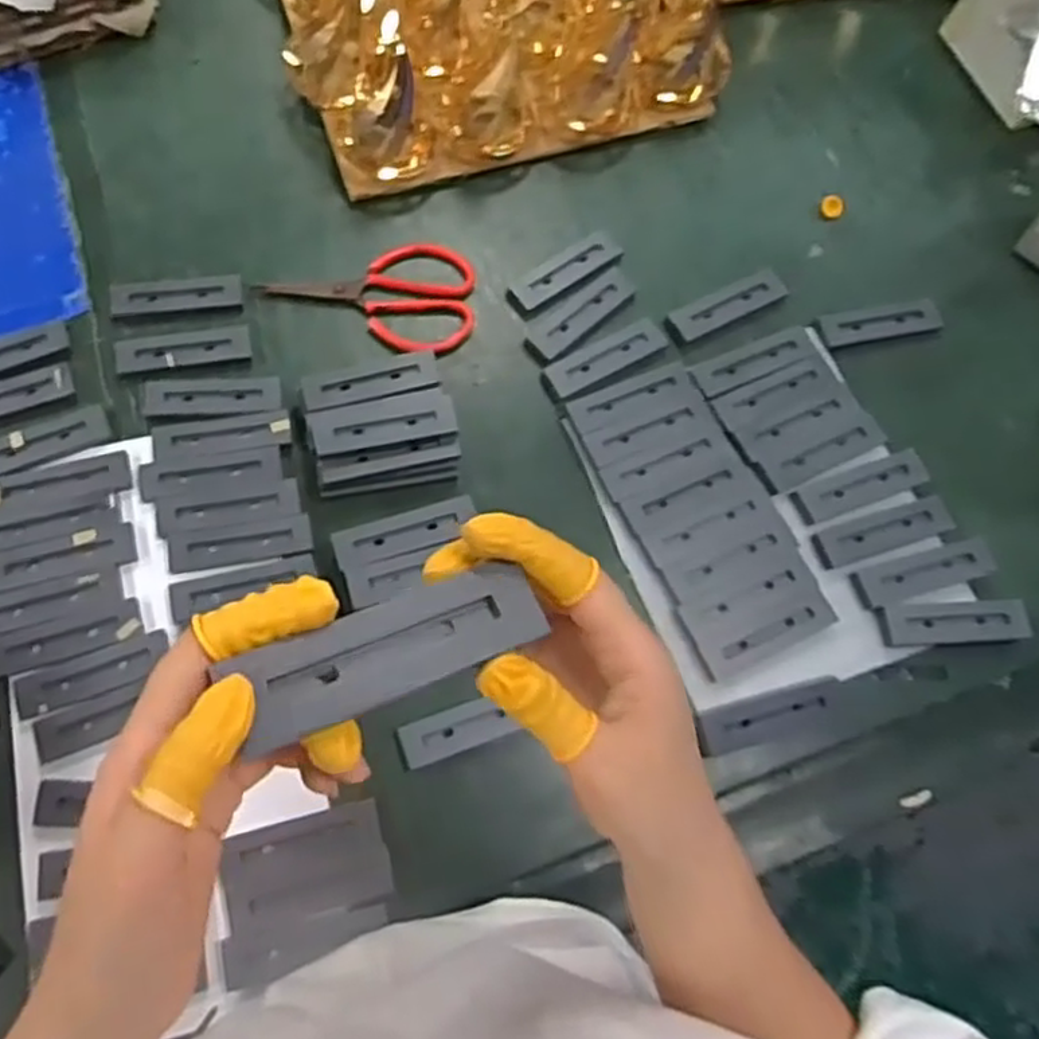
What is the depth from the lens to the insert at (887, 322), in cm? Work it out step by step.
Edges: (819, 335), (940, 313)
Physical size across the line of sight ≈ 10.7 cm
Size in the image = √((940 - 819)² + (335 - 313)²) = 123 px
Focal length ≈ 870 px
Distance = focal length · physical size / size in the image = 870 · 10.7 / 123 = 75.7 cm
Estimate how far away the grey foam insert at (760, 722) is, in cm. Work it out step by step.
Edges: (698, 734), (839, 694)
Physical size across the line of sight ≈ 10.6 cm
Size in the image = √((839 - 698)² + (734 - 694)²) = 147 px
Distance = focal length · physical size / size in the image = 870 · 10.6 / 147 = 62.7 cm
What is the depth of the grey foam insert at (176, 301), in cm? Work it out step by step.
Edges: (108, 303), (244, 293)
Physical size across the line of sight ≈ 11.5 cm
Size in the image = √((244 - 108)² + (303 - 293)²) = 136 px
Distance = focal length · physical size / size in the image = 870 · 11.5 / 136 = 73.6 cm
